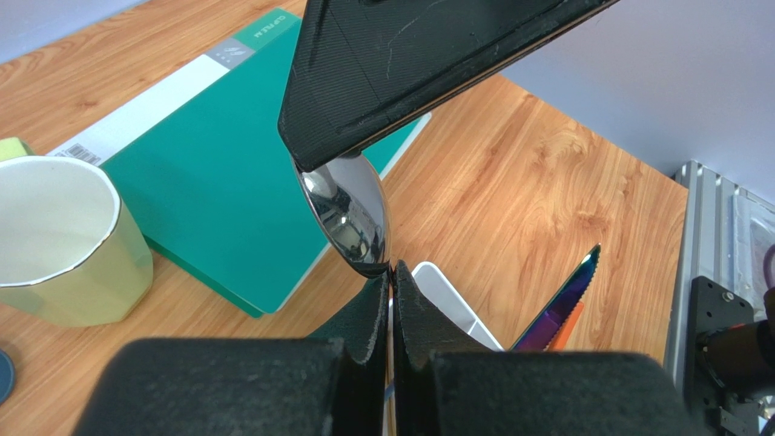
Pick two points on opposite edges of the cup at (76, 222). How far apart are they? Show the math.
Physical size ≈ 10.6 cm
Edge pixels: (76, 159), (76, 326)
Size in pixels = 326 - 159 = 167 px
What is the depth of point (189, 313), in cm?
30.9
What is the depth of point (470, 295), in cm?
37.8
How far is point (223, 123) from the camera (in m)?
0.384
